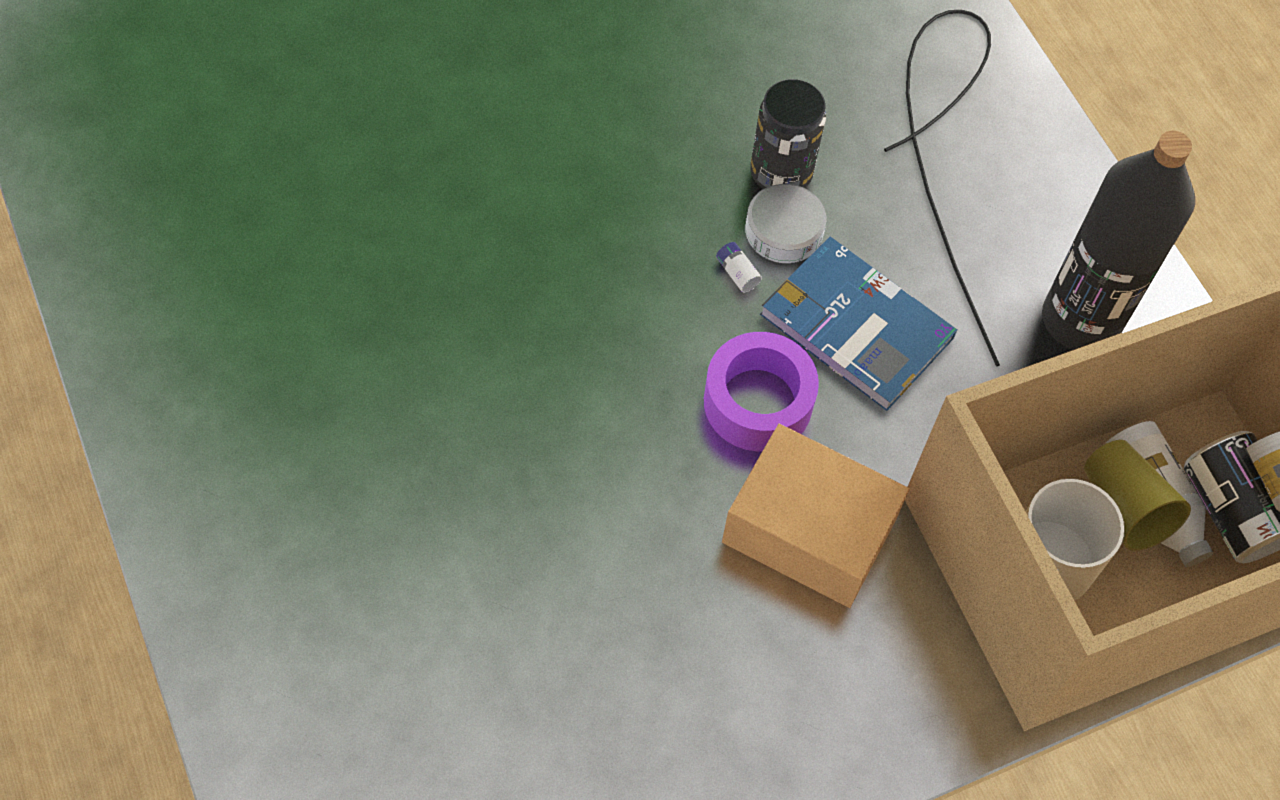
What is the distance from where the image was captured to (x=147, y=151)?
6.091 ft

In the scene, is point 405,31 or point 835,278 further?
point 405,31

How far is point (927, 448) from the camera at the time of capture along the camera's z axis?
1.589m

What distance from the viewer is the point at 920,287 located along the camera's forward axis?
5.946 ft

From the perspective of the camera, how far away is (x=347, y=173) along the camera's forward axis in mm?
1853

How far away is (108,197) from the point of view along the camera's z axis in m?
1.827

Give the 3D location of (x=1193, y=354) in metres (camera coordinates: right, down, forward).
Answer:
(0.535, -0.044, 1.628)

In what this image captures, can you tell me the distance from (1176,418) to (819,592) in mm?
429

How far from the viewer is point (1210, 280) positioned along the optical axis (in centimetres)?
292.4

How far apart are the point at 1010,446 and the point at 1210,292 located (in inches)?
56.14

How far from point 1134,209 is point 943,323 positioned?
26.4 centimetres

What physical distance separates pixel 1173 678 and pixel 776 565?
0.395m

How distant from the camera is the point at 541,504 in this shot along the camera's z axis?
5.509 feet

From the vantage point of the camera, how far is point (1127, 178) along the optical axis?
157.0cm

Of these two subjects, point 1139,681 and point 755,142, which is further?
point 755,142

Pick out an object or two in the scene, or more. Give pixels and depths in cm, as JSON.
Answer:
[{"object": "battery", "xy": [738, 267], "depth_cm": 178.6}, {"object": "bottle", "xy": [1121, 244], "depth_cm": 160.7}]

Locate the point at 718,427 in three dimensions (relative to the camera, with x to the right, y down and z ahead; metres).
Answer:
(0.080, 0.028, 1.711)

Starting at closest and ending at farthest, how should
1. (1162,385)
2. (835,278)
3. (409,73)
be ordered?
(1162,385), (835,278), (409,73)
